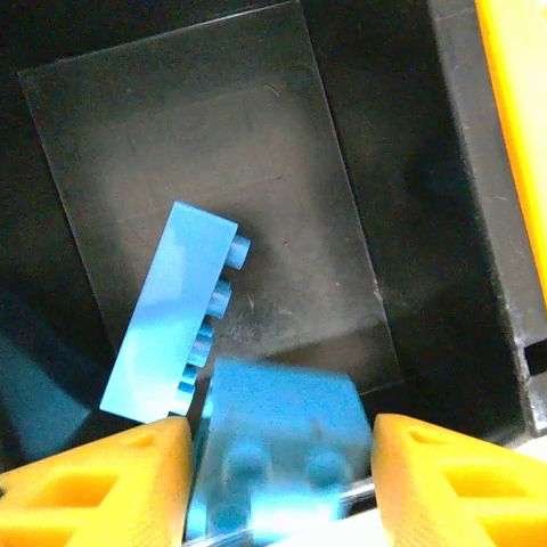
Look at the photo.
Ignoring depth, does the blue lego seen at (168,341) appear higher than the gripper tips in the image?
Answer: Yes.
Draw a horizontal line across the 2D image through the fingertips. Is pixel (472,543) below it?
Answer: Yes.
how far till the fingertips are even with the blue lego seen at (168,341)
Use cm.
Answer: Roughly 3.6 cm ahead of the tips.
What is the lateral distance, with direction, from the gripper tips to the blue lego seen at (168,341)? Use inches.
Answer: Around 1.3 in to the left.
